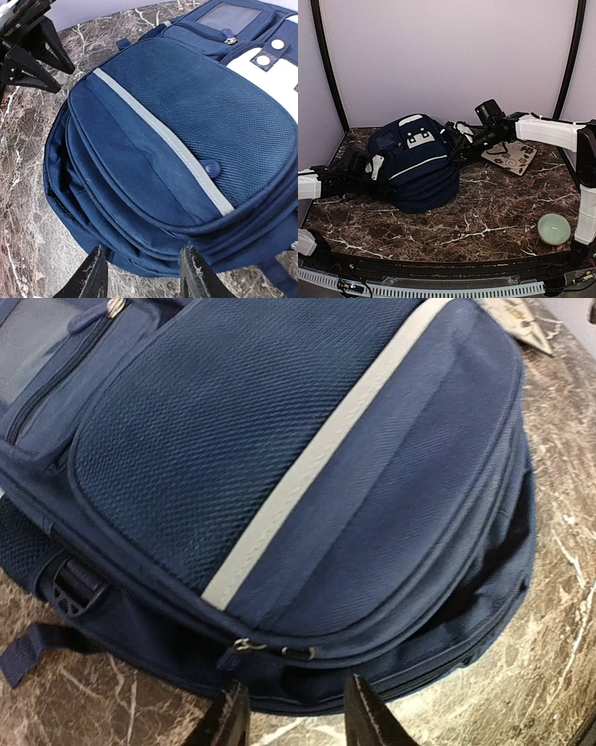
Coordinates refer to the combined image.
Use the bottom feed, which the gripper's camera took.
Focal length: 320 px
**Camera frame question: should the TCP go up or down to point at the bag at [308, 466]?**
up

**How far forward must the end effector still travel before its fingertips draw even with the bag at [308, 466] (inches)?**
1.8

